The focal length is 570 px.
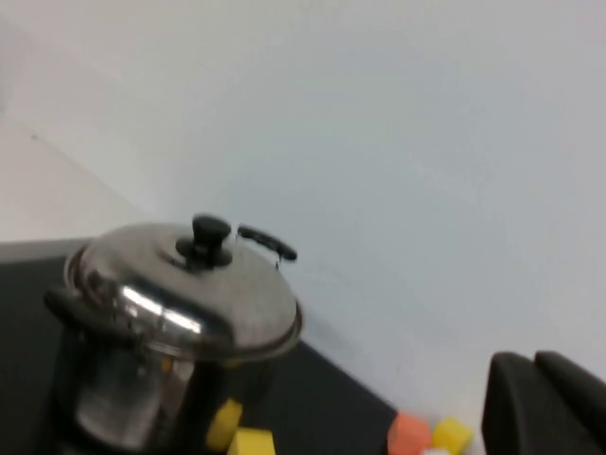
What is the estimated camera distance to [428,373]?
2.248 ft

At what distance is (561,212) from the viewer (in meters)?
0.576

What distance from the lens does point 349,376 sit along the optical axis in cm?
73.8

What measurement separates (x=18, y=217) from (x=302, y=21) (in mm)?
462

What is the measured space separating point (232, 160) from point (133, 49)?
0.885ft

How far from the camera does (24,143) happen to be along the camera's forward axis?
102.1 centimetres

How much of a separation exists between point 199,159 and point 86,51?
0.316m

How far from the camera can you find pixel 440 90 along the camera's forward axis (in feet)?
2.071

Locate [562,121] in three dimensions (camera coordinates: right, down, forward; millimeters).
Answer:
(255, -115, 564)

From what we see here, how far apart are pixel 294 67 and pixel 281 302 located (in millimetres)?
347

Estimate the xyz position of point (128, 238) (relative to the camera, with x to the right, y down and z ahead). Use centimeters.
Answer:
(-15.5, -0.1, 51.5)

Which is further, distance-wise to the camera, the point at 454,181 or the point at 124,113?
the point at 124,113

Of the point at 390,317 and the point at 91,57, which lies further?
the point at 91,57

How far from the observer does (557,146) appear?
57.0 centimetres

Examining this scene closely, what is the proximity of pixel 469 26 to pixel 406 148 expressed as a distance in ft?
0.466

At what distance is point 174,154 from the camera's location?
35.27 inches

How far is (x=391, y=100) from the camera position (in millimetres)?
667

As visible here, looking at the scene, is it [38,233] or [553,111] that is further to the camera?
[38,233]

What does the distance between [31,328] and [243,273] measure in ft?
0.695

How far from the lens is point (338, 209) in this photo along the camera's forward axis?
728mm

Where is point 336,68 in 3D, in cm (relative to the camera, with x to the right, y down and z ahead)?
(4.3, -20.9, 70.5)
